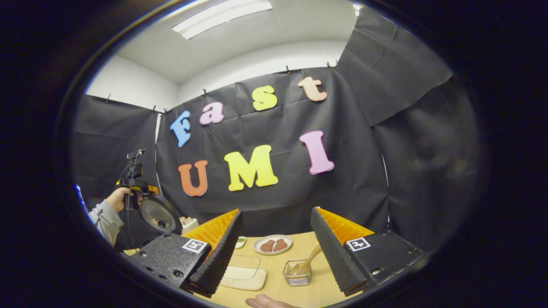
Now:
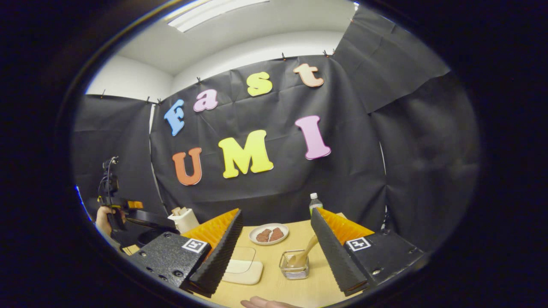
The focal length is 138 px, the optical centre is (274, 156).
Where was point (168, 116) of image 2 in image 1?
[174, 127]
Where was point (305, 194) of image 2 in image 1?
[309, 207]
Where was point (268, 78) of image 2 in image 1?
[273, 92]
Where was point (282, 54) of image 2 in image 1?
[287, 67]
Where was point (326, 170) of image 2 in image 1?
[329, 184]
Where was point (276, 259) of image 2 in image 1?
[280, 267]
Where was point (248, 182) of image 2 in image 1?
[253, 195]
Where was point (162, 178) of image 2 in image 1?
[167, 188]
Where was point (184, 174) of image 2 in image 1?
[189, 185]
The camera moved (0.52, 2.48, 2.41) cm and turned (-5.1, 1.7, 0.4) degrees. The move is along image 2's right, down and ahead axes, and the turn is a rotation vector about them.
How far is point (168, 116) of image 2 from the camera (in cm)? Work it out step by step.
In image 1: (174, 127)
Lens distortion: too large to triangulate
Depth: about 94.2 cm
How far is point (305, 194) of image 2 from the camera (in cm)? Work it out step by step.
In image 1: (309, 207)
Lens distortion: too large to triangulate
Depth: about 80.2 cm
